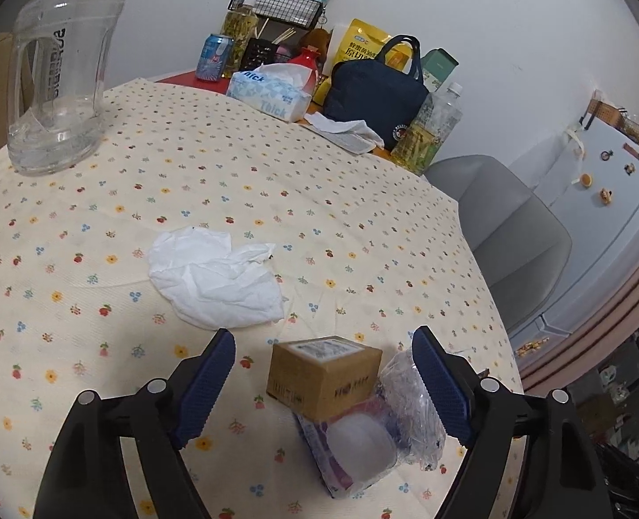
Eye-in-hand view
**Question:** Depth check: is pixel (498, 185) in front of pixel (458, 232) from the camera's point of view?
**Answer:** No.

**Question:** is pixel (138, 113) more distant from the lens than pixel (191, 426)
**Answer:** Yes.

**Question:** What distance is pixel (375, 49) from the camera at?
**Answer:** 55.8 centimeters.

